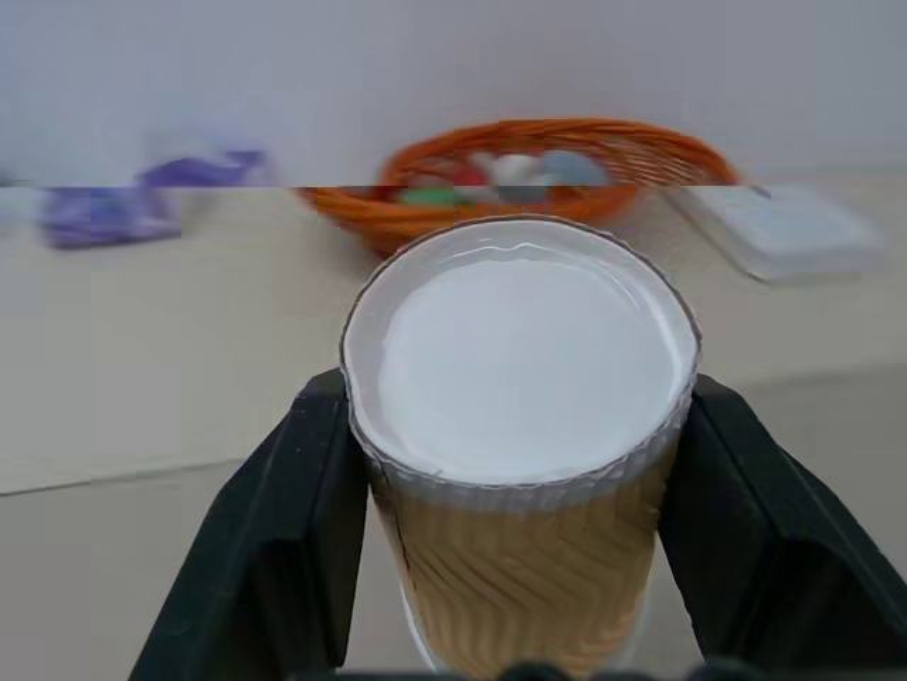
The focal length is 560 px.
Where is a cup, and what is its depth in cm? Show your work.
Pixel: (520, 353)
Opposite edges: (350, 408), (663, 483)
Apparent size = √((663 − 350)² + (483 − 408)²) = 322 px
True size ≈ 4.4 cm
Distance from the camera = focal length × true size ÷ apparent size = 560 × 4.4 ÷ 322 = 7.7 cm
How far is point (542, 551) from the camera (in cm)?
7.3
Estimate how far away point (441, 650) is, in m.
0.092
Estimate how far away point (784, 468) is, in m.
0.067
